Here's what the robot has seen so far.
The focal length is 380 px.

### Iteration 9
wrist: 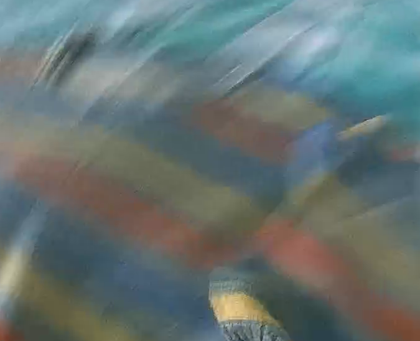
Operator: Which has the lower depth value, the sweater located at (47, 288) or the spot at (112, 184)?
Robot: The sweater located at (47, 288).
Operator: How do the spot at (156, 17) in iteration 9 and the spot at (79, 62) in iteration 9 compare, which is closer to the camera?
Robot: The spot at (79, 62) in iteration 9.

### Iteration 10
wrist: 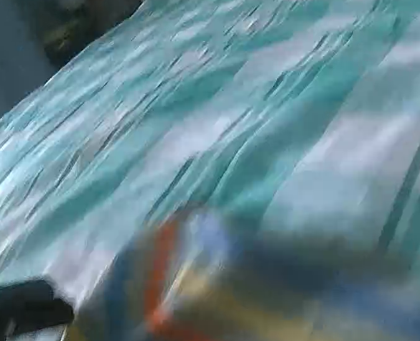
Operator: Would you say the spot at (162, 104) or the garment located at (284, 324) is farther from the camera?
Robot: The spot at (162, 104).
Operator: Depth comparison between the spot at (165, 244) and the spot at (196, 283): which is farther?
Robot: The spot at (165, 244).
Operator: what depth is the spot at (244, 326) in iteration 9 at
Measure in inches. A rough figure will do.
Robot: 5 inches.
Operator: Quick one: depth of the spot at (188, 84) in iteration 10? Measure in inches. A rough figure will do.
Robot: 20 inches.
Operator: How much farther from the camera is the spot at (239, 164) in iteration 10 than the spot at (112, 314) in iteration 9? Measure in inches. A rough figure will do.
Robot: 6 inches.
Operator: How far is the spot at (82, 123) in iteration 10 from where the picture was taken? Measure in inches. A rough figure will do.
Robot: 22 inches.
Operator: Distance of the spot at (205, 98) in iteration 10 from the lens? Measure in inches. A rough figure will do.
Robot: 17 inches.
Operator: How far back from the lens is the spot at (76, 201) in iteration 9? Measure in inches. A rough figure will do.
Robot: 7 inches.
